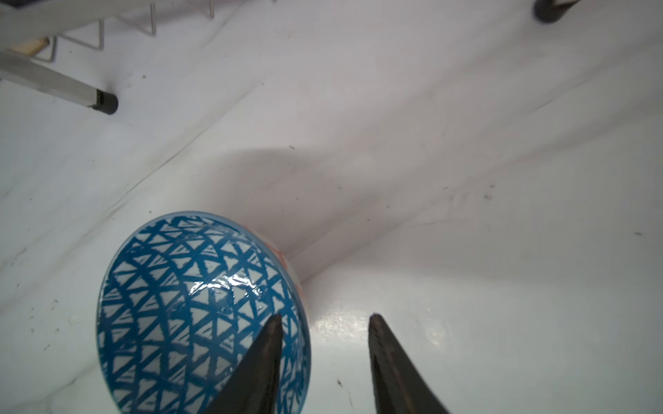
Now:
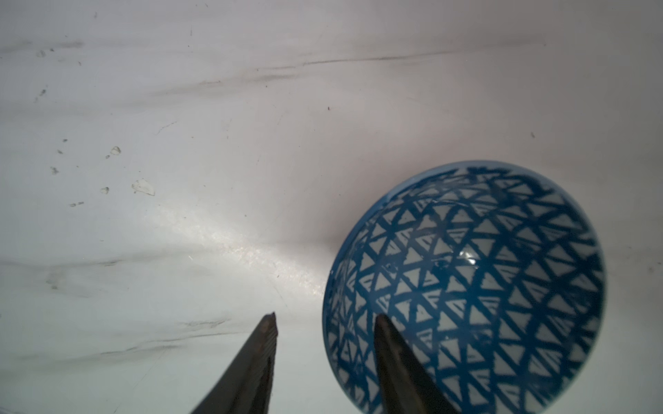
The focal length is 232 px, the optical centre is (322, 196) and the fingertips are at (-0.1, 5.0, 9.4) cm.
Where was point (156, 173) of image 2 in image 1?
[78, 307]
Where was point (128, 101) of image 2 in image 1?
[53, 268]
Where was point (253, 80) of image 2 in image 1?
[106, 218]
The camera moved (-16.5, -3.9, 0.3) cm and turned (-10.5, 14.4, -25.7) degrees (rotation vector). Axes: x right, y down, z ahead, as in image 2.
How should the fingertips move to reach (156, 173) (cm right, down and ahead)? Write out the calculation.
Same point in image 1: (78, 307)
Lens distortion: small
Without the rotation = (78, 307) rotated by (10.5, -14.4, 25.7) degrees = (-109, 121)
Parallax in x = -109 - 156 = -265 px
Pixels from centre = -109 - 322 = -431 px
Depth = (focal length * move right - pixels from centre * move ahead) / parallax = (232 * (-16.5) - (-431) * 0.3) / (-265) = (-3828 - (-129.3)) / (-265) = -3698.7 / (-265) = 14.0 cm
Right of the camera = (x - centre x) * depth / focal length = (156 - 322) * 14.0 / 232 = -10.0 cm
Down from the camera = (y - centre y) * depth / focal length = (173 - 196) * 14.0 / 232 = -1.4 cm
From the fingertips = (right, down, depth) - fingertips = (-10.0, -1.4, 14.0) - (-0.1, 5.0, 9.4) = (-9.9, -6.4, 4.6) cm
Between the fingers? no
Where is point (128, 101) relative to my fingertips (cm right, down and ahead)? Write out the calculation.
Same point in image 1: (53, 268)
Lens distortion: small
Without the rotation = (53, 268) rotated by (10.5, -14.4, 25.7) degrees = (-148, 49)
Parallax in x = -148 - 128 = -276 px
Pixels from centre = -148 - 322 = -470 px
Depth = (focal length * move right - pixels from centre * move ahead) / parallax = (232 * (-16.5) - (-470) * 0.3) / (-276) = (-3828 - (-141)) / (-276) = -3687 / (-276) = 13.4 cm
Right of the camera ~ -11.2 cm
Down from the camera ~ -5.1 cm
From the fingertips = (right, down, depth) - fingertips = (-11.2, -5.1, 13.4) - (-0.1, 5.0, 9.4) = (-11.1, -10.1, 4.0) cm
Between the fingers? no
